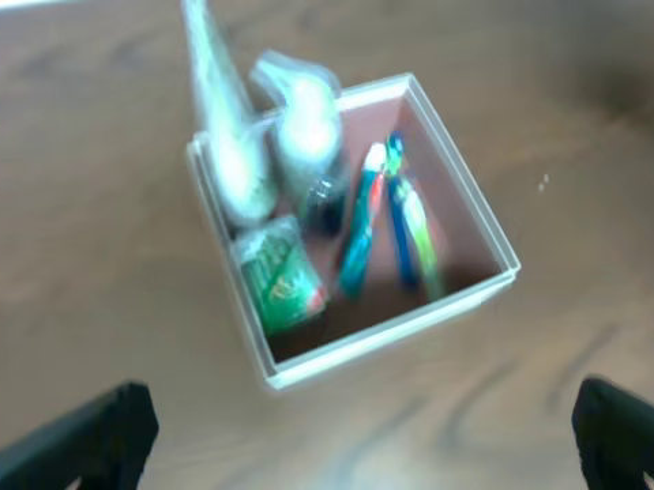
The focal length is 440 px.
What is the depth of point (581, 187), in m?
0.46
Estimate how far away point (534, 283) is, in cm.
42.0
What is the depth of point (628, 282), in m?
0.43
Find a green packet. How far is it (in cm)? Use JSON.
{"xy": [278, 272], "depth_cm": 36.9}
